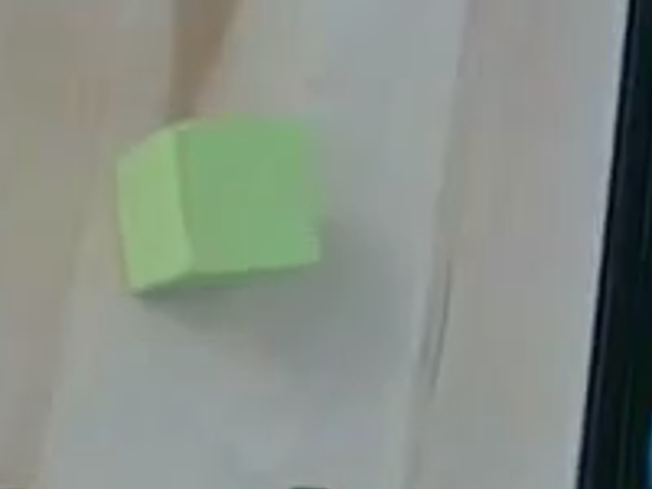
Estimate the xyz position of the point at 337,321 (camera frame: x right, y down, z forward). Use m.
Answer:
(0.001, 0.018, 0.253)

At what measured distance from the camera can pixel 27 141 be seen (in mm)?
220

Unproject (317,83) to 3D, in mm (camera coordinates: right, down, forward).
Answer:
(-4, -37, 260)

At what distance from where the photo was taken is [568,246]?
29.3cm

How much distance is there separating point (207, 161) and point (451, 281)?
88mm

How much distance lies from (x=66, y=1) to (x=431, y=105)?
9.5 centimetres

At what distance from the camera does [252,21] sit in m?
0.254

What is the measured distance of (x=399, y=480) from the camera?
10.08 inches

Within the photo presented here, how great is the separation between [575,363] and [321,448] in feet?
0.255

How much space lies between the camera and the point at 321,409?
9.74 inches

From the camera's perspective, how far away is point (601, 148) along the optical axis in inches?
11.94

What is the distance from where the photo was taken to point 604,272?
0.977 feet

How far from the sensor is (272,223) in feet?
0.692

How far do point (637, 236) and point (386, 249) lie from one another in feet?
0.253

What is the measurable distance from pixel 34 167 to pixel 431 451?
0.116 metres

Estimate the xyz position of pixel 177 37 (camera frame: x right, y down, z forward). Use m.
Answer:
(-0.034, -0.046, 0.243)

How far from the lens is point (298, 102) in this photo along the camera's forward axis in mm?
257
